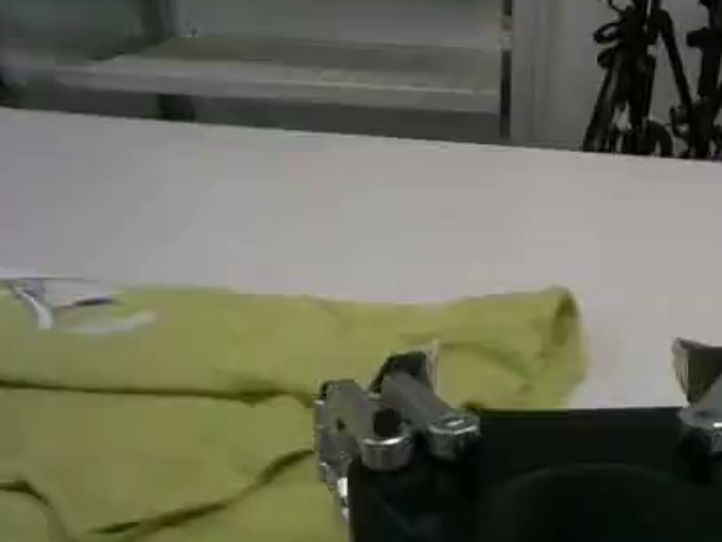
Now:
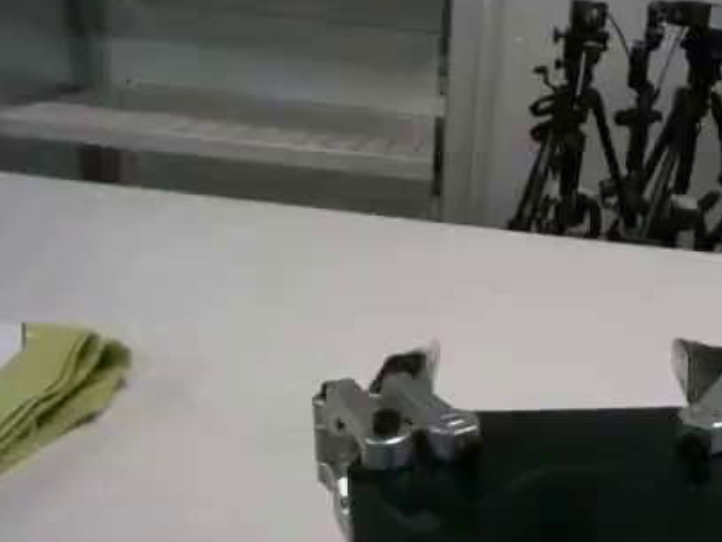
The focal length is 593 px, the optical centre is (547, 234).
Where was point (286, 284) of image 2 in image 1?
[371, 209]
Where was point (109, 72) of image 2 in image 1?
[176, 23]
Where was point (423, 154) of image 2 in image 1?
[489, 88]
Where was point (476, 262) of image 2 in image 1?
[558, 184]
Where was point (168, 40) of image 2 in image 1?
out of view
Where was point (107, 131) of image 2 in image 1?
[183, 79]
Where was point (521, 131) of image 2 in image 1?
[588, 60]
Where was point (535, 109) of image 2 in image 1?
[600, 36]
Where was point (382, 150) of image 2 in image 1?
[447, 86]
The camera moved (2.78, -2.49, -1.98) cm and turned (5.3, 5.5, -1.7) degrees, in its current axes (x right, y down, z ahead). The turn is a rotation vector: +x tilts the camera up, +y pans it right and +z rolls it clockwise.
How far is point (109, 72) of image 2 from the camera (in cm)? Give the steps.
In image 1: (176, 23)
Lens distortion: small
With the camera's turn undone = (176, 23) rotated by (-5.3, -5.5, 1.7) degrees = (111, 59)
Parallax in y = 59 - 72 = -13 px
Pixels from centre = 59 - 234 = -175 px
Depth = (focal length * move down - pixels from centre * move ahead) / parallax = (593 * (-2.49) - (-175) * (-1.98)) / (-13) = (-1476.57 - 346.5) / (-13) = -1823.07 / (-13) = 140.2 cm
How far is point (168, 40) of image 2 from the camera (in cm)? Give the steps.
In image 1: out of view, so can't triangulate
Depth by eye ≈ 141.3 cm
